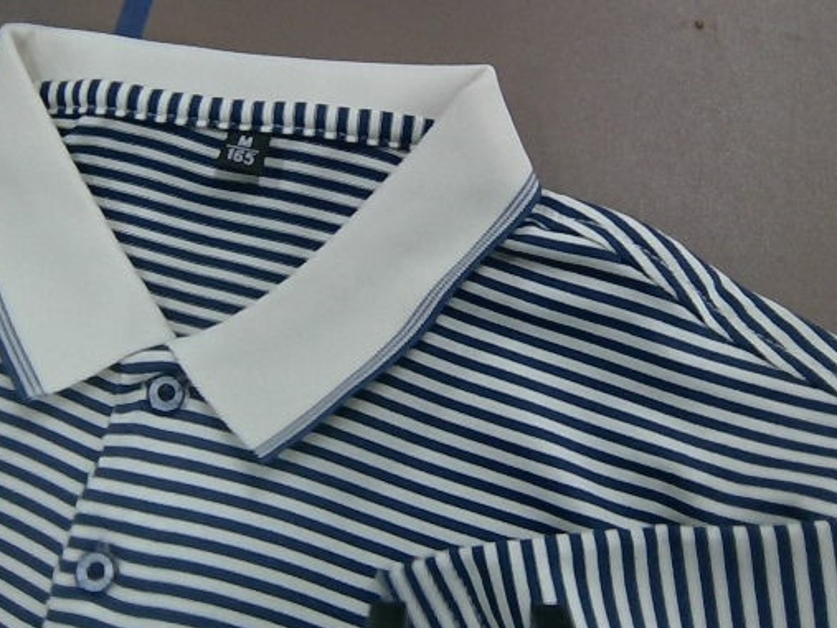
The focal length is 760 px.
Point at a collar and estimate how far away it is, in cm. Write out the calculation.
Location: (50, 270)
Edge pixels: (213, 407), (244, 55)
Span in pixels = √((244 - 213)² + (407 - 55)²) = 353 px
Real span ≈ 11.3 cm
Depth = focal length × real span / span in pixels = 760 × 11.3 / 353 = 24.3 cm
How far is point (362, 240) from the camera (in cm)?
22.8
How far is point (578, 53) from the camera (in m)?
0.247
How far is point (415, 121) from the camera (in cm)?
23.6
